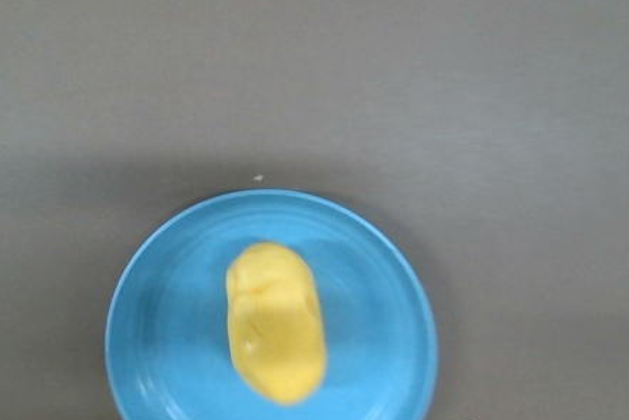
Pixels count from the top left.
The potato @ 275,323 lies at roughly 30.7 cm from the camera.
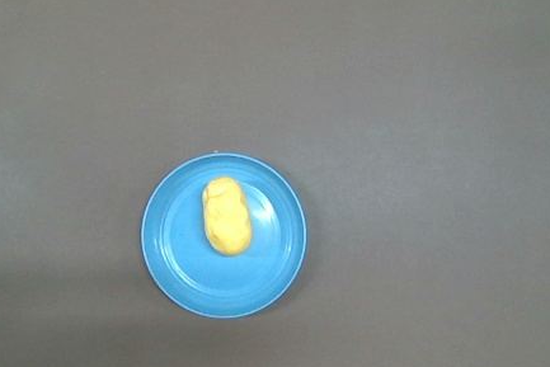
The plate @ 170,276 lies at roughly 60.3 cm from the camera.
